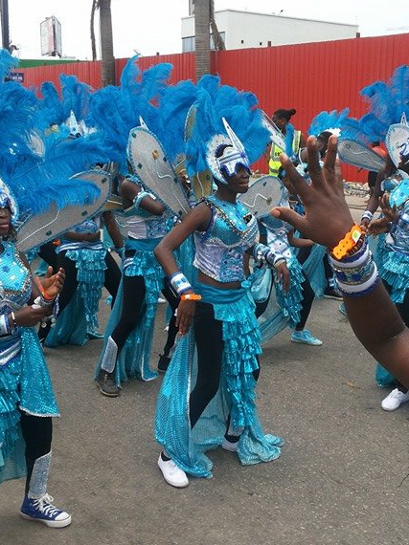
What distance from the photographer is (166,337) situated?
6.58 m

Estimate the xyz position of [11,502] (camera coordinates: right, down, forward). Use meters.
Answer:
(-0.99, 1.18, 3.65)

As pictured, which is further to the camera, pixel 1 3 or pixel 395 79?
pixel 1 3

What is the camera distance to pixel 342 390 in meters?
5.15

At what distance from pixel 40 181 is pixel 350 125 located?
352 cm

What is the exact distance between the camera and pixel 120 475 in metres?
3.90

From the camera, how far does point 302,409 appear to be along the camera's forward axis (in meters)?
4.80

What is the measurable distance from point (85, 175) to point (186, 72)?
639 inches

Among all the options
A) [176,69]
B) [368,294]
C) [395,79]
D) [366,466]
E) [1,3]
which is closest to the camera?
[368,294]

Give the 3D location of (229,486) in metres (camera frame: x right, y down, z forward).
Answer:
(0.13, 1.14, 3.76)

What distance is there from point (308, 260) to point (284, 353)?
3.82 ft

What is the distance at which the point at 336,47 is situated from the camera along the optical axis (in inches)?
578

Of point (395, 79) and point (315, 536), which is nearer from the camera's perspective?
point (315, 536)

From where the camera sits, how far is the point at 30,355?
3.13 metres

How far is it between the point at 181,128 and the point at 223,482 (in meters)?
2.23

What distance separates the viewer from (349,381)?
5.36m

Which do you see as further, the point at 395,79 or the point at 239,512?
the point at 395,79

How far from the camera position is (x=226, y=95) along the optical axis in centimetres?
398

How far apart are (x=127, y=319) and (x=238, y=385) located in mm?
1537

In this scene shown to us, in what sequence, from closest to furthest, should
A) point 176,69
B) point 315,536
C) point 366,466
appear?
point 315,536, point 366,466, point 176,69

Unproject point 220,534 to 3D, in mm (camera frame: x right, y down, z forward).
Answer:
(77, 1227, 3304)

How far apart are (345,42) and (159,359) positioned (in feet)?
35.3

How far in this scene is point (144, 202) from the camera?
5287 mm
